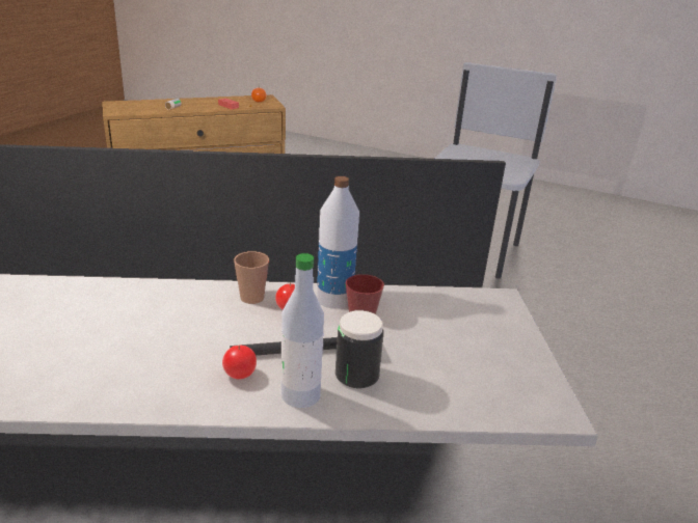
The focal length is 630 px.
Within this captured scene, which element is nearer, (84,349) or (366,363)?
(366,363)

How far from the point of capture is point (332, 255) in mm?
1415

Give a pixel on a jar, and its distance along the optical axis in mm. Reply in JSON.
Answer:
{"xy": [358, 349], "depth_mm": 1182}

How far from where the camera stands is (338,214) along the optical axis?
1.37 meters

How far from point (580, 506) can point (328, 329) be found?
0.95 m

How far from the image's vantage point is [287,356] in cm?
112.8

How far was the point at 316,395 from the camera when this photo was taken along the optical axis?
1179 millimetres

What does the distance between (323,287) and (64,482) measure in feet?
3.15

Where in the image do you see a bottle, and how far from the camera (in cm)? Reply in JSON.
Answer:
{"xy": [302, 339], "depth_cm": 109.9}

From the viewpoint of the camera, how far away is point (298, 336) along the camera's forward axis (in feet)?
3.60

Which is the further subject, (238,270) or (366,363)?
(238,270)

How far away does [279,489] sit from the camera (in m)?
1.75

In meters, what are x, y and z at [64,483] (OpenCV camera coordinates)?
(-0.796, 0.622, 1.715)

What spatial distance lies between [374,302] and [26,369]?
737 millimetres

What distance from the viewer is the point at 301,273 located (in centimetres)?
106.3

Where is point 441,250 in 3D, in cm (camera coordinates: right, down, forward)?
(27.8, -3.3, 189.4)

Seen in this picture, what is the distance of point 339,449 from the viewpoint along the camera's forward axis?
1902 millimetres

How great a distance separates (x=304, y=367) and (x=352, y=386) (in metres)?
0.14

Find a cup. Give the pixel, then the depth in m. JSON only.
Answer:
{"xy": [361, 298], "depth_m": 1.399}

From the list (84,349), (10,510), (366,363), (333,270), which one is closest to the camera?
(366,363)
